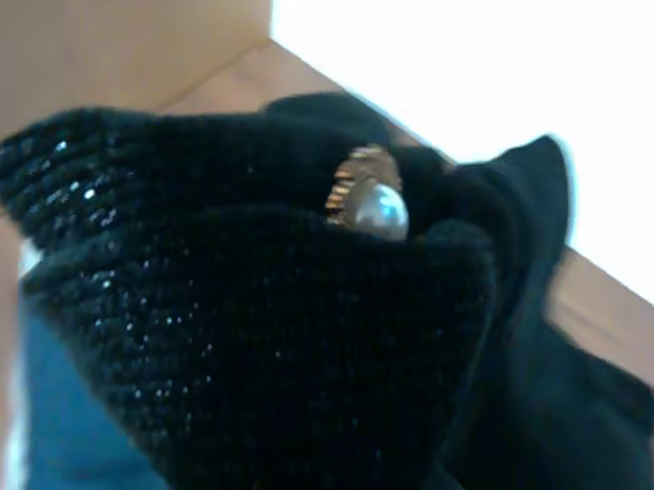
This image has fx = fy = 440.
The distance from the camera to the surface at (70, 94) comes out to 35.3 cm.
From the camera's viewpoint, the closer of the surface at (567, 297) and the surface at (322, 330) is the surface at (322, 330).
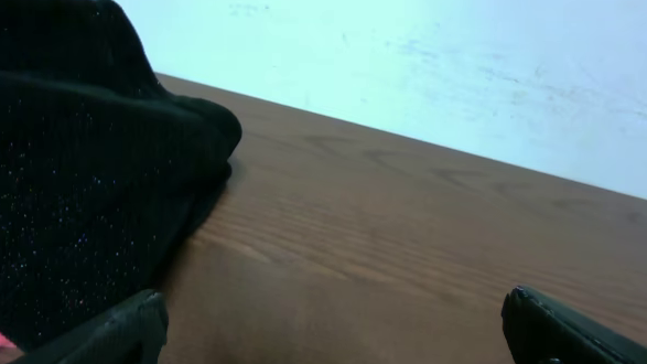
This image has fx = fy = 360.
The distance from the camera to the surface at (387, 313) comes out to 30.3 cm.
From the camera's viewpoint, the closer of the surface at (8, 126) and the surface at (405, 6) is the surface at (8, 126).
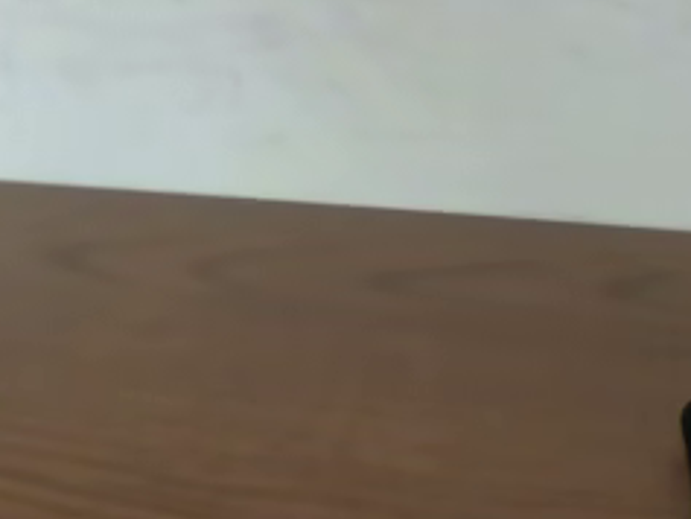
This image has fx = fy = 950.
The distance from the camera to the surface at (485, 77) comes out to 58.6 cm.
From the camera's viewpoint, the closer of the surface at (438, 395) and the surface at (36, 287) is the surface at (438, 395).
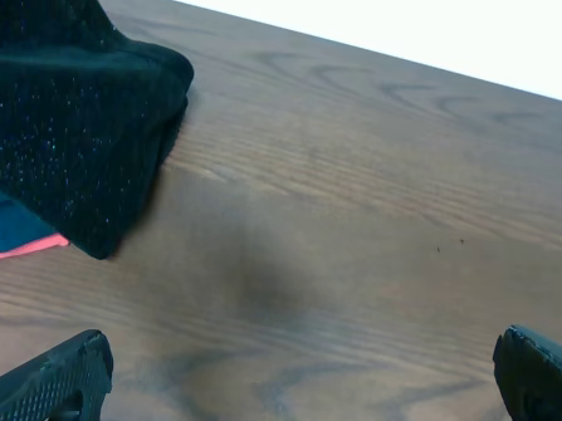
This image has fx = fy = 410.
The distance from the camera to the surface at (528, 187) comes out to 56.2 cm.
